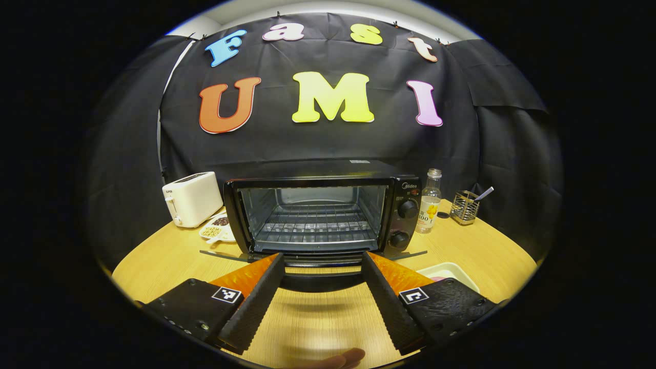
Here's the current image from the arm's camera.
Is the separation between pixel [432, 230] and the camera under 40 inches? Reply YES or NO.
Answer: YES
is pixel [198, 244] nearer to camera compared to pixel [459, 131]
Reply YES or NO.
Answer: YES
Is pixel [273, 103] less than 40 inches out from the lens? Reply YES or NO.
Answer: YES
Need the farther of pixel [337, 95] and pixel [407, 293] from the camera.
Answer: pixel [337, 95]
depth from camera for pixel [266, 267]
Answer: 4.4 inches
How far is it from pixel [266, 267] over to pixel [432, 230]?
Answer: 17.6 inches
Roughly how far is pixel [273, 103] from pixel [337, 95] in the actual scene?
Answer: 10.5 inches
Give me the direct distance from pixel [198, 244] to pixel [407, 293].
Answer: 18.8 inches
